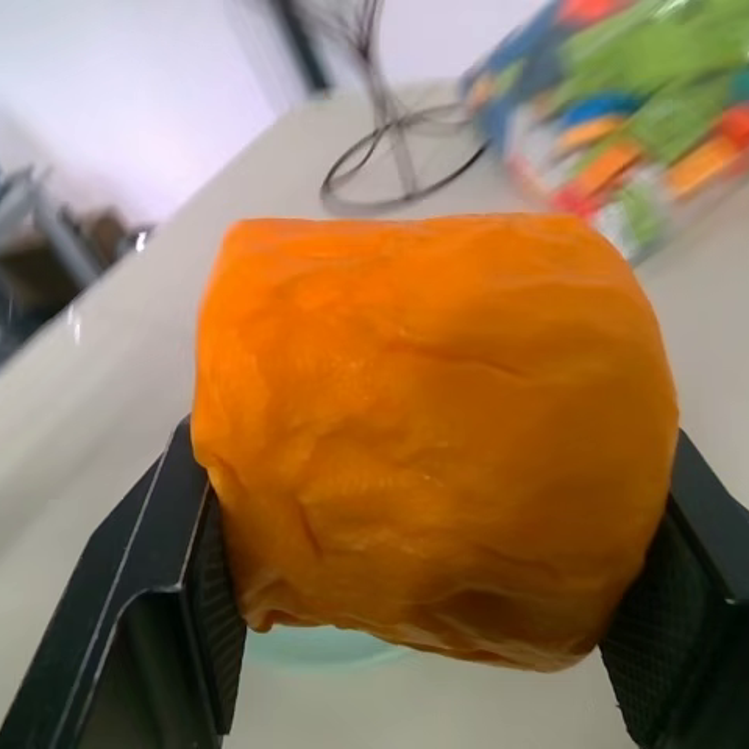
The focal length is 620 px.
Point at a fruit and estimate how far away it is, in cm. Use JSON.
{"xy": [436, 470], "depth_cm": 5.8}
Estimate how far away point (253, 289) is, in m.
0.064
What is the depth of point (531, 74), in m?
0.393
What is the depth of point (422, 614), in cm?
6.6
